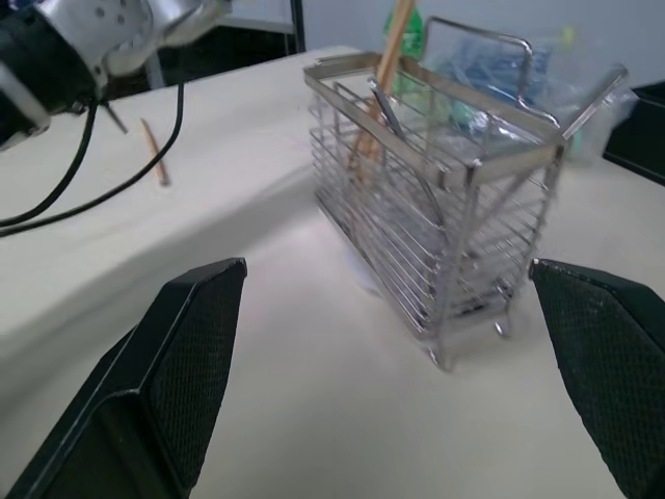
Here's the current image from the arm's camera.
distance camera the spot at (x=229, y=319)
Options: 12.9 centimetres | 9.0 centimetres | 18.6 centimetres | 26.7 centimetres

9.0 centimetres

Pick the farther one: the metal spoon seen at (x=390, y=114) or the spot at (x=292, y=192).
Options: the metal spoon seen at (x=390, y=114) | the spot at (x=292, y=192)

the spot at (x=292, y=192)

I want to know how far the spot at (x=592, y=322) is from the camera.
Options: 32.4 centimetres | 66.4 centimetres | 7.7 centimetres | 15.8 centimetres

7.7 centimetres

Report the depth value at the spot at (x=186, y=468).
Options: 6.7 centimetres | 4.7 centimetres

6.7 centimetres

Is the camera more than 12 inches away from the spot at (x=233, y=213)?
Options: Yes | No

Yes

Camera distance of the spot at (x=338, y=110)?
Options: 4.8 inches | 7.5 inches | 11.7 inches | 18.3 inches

11.7 inches

